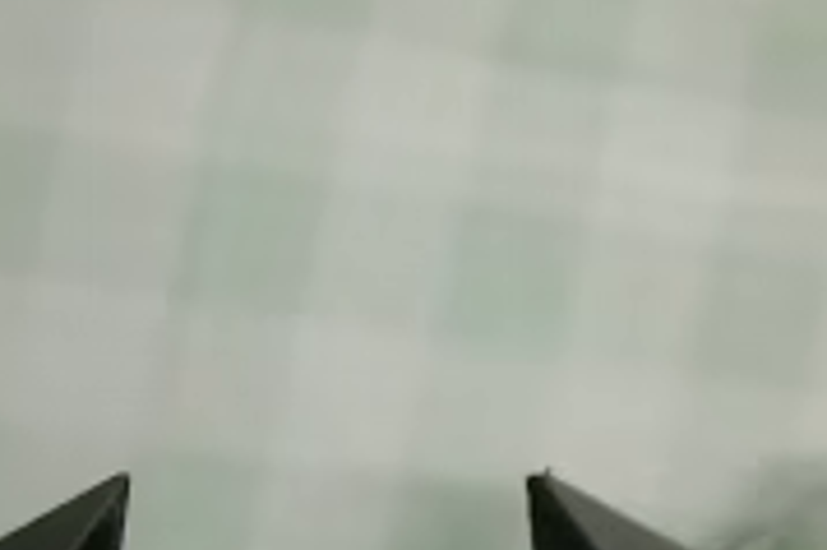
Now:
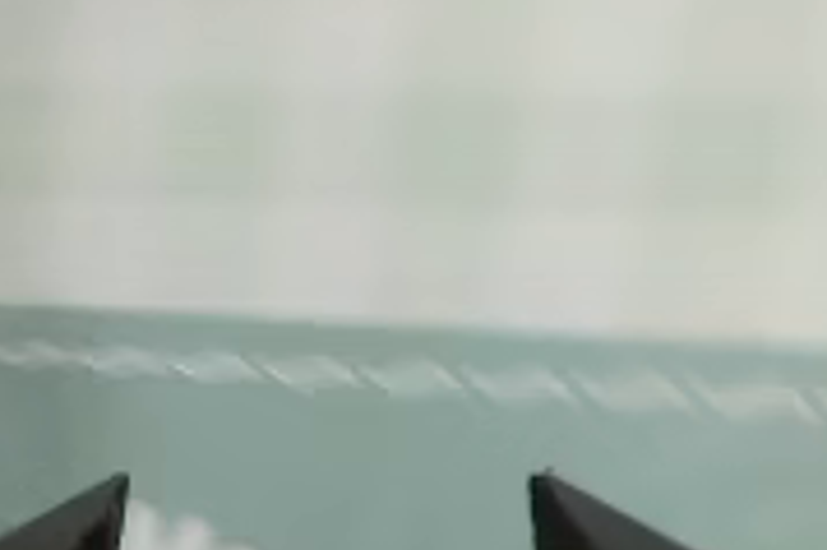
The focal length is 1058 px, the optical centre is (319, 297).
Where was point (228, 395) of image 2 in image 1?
out of view
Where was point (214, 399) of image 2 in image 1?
out of view
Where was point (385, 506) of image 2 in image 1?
out of view
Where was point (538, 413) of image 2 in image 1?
out of view
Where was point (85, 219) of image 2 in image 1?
out of view
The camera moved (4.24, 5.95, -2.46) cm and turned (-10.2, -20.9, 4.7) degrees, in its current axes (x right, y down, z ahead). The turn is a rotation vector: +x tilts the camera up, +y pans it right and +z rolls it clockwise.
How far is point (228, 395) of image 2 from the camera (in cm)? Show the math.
Match in image 1: out of view, so can't triangulate
Estimated depth: about 36.9 cm
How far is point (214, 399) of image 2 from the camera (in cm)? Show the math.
Match in image 1: out of view, so can't triangulate
Estimated depth: about 37.0 cm
